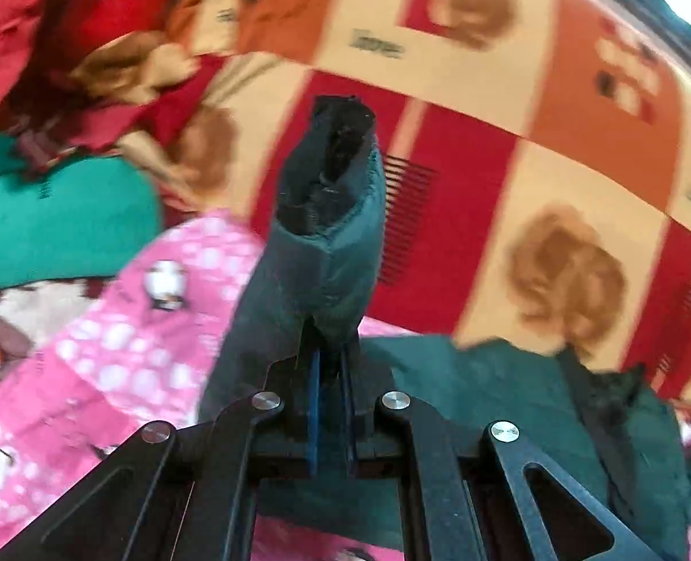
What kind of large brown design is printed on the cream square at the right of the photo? A rose-like flower
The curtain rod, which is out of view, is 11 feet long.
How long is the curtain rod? The curtain rod is 11 feet long.
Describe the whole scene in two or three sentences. A black two-fingered gripper holds up part of a dark green piece of cloth, with more of the green cloth spread out to the right. Under it is a pink cloth with white dots and small penguin-like figures. Behind are a red, orange and cream patterned cloth and, at the left, a bright green item beside some crumpled red and tan fabric.
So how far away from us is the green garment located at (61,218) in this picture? ~216 mm
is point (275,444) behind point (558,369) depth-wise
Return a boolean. False
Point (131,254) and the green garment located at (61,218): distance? ~71 mm
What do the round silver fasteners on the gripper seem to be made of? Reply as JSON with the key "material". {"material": "metal"}
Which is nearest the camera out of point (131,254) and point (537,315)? Point (131,254)
